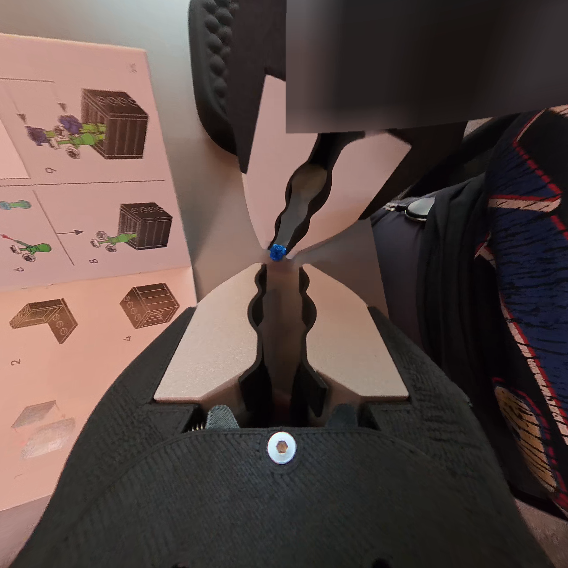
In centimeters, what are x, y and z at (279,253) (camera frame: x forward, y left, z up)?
(16.4, 0.3, 2.1)

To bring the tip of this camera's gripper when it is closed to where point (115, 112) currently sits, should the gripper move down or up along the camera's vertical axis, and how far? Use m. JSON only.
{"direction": "up", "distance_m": 0.066}

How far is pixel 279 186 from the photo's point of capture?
4.69 inches

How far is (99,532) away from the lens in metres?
0.039

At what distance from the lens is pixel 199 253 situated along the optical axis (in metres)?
0.157

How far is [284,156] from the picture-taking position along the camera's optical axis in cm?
10.8

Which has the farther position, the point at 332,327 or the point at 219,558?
the point at 332,327

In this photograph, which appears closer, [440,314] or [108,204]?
[108,204]

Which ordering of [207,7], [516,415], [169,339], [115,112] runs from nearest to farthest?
[169,339] < [115,112] < [516,415] < [207,7]

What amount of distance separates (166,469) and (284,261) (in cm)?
13.6

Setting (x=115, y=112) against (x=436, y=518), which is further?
(x=115, y=112)

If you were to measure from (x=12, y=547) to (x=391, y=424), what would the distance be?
170 millimetres

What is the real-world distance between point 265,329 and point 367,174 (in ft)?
0.341

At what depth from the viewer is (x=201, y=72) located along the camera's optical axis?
0.174m

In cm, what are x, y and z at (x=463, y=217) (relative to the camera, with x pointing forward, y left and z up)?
(19.0, -14.3, 5.3)

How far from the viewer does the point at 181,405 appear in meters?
0.062

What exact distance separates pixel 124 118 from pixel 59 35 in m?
0.163

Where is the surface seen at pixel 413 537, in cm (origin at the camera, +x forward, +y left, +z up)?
(3.8, -2.1, -4.1)

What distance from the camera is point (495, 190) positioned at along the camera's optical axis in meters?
0.159

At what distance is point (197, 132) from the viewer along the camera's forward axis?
0.597ft

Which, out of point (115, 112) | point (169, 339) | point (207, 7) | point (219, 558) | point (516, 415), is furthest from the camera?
point (207, 7)

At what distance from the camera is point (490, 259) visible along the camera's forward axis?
6.31 inches

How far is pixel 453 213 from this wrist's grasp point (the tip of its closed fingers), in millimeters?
159

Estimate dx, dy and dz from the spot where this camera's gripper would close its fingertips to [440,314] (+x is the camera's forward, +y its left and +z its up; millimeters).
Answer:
(36, -119, -33)

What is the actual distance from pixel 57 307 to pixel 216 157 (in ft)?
0.457

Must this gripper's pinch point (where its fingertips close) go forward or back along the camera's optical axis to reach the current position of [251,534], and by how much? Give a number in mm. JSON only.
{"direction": "back", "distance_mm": 105}
